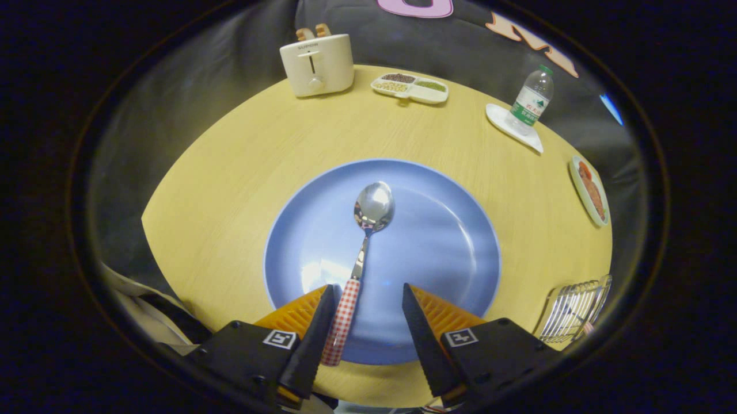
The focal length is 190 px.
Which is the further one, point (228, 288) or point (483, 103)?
point (483, 103)

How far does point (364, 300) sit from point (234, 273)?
154 millimetres

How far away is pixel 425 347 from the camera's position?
2.80 inches

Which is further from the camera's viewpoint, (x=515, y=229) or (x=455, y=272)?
(x=515, y=229)

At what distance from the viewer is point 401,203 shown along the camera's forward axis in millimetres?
187

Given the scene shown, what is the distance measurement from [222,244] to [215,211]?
61 mm

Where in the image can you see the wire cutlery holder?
(573, 310)

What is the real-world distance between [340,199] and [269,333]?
5.90 inches

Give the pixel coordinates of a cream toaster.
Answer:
(317, 63)

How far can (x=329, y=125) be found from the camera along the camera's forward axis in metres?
0.263

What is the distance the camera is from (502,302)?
0.147 meters

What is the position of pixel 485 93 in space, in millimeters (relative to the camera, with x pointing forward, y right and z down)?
(395, 360, -446)

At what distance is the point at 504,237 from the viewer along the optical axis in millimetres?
181

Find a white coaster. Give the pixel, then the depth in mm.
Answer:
(514, 127), 279 mm

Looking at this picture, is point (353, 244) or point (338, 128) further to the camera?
point (338, 128)

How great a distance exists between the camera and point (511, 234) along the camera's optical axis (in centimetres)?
18.2

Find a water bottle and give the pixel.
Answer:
(532, 99)

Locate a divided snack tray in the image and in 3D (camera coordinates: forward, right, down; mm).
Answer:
(410, 87), at (315, 81, -317)

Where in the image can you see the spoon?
(364, 253)

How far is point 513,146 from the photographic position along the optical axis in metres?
0.258

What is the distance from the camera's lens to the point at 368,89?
32.7cm

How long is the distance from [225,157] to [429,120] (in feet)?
1.184

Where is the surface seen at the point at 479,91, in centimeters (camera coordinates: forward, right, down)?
(40.0, 34.2, -45.4)
